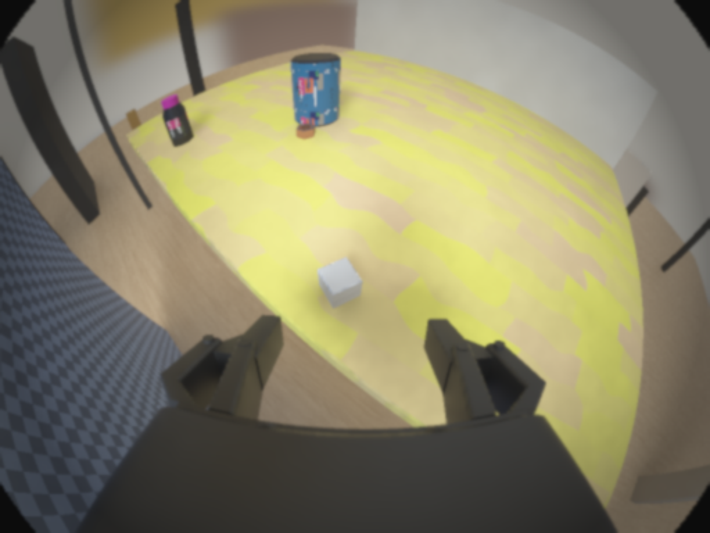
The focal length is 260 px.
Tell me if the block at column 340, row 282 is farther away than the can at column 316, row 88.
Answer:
No.
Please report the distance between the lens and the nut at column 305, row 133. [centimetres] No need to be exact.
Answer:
33
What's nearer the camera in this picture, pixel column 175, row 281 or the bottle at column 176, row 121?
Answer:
bottle at column 176, row 121
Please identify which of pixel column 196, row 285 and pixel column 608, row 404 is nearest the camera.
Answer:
pixel column 608, row 404
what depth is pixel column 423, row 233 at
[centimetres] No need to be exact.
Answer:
24
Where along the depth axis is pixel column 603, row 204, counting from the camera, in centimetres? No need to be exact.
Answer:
33
